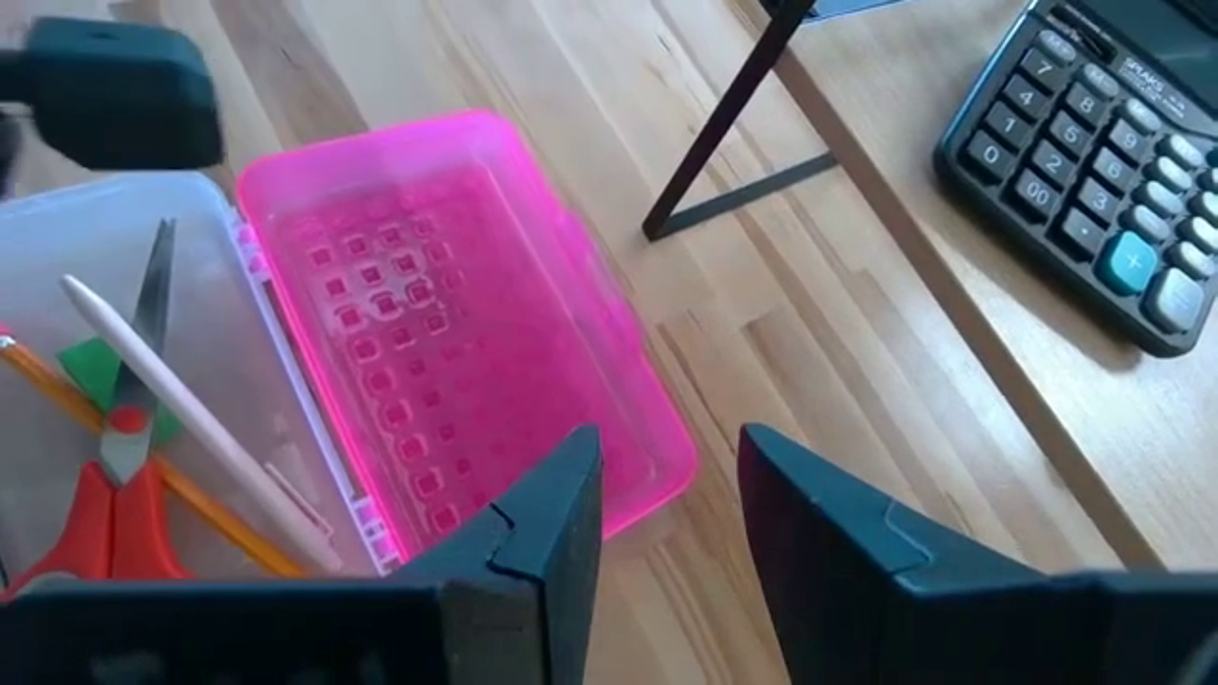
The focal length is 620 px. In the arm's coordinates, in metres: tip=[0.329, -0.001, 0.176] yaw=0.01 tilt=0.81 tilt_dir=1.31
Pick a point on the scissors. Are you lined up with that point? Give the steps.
Scissors: pixel (111, 545)
Going straight down, the gripper lands at: (529, 549)
Gap right in the picture ≈ -0.152 m
Gap up in the picture ≈ -0.006 m
Picture right, in the arm's axes = (cos(yaw), sin(yaw)) = (cos(0.01), sin(0.01)) = (1.000, 0.010)
Picture up, in the arm's axes = (-sin(yaw), cos(yaw)) = (-0.010, 1.000)
Move = gap right × picture right + gap up × picture up = -0.152 × (1.000, 0.010) + (-0.006) × (-0.010, 1.000) = (-0.152, -0.008) m
Target = tip + move = (0.329, -0.001) + (-0.152, -0.008) = (0.177, -0.009) m
Length of the move = √((-0.152)² + (-0.008)²) = 0.152 m
Lined up (within 0.02 m)? 0.152 ≥ 0.02, so no
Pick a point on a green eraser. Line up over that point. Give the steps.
Green eraser: pixel (90, 362)
Going straight down, the gripper lands at: (529, 549)
Gap right in the picture ≈ -0.178 m
Gap up in the picture ≈ 0.061 m
Picture right, in the arm's axes = (cos(yaw), sin(yaw)) = (cos(0.01), sin(0.01)) = (1.000, 0.010)
Picture up, in the arm's axes = (-sin(yaw), cos(yaw)) = (-0.010, 1.000)
Move = gap right × picture right + gap up × picture up = -0.178 × (1.000, 0.010) + 0.061 × (-0.010, 1.000) = (-0.179, 0.059) m
Target = tip + move = (0.329, -0.001) + (-0.179, 0.059) = (0.150, 0.058) m
Length of the move = √((-0.179)² + 0.059²) = 0.188 m
Lined up already (within 0.02 m)? 0.188 ≥ 0.02, so no
